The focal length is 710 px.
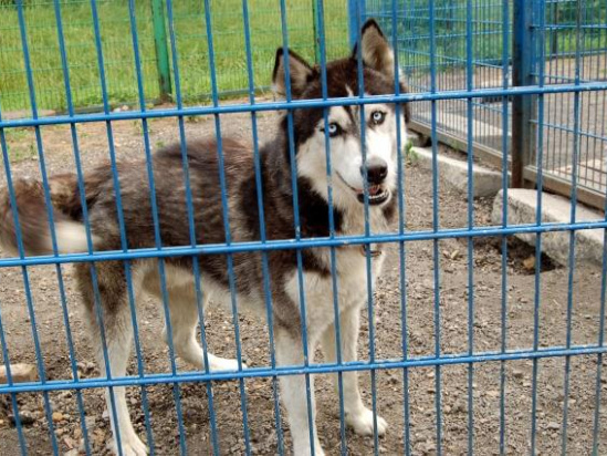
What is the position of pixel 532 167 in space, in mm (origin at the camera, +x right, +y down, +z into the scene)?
(1772, -466, 5442)

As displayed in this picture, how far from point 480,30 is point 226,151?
13.0ft

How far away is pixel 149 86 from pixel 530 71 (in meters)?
6.67

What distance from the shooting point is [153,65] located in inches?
409

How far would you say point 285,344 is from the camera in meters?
2.92

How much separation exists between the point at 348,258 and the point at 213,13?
8.97 meters

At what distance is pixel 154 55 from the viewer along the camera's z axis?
1036 centimetres

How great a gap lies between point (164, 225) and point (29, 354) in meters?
1.32

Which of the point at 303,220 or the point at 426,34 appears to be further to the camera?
the point at 426,34

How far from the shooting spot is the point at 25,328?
13.8 ft

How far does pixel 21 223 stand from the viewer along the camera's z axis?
226 centimetres

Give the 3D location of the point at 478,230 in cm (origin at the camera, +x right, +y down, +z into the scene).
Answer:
(56, 1, 224)

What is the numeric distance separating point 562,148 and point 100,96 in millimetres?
6643

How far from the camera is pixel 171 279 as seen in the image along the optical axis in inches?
131

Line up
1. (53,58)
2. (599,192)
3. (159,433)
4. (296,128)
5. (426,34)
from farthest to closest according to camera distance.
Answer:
(53,58), (426,34), (599,192), (159,433), (296,128)

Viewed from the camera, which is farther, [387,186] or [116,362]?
[116,362]

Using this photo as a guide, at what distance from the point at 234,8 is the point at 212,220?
8772 millimetres

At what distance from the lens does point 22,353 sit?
12.9ft

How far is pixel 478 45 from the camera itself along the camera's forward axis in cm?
661

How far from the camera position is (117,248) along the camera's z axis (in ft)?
10.2

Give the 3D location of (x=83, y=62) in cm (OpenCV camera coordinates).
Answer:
(-347, -261, 1115)

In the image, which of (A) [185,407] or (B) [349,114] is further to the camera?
(A) [185,407]

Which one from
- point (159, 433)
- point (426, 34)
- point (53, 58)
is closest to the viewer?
point (159, 433)
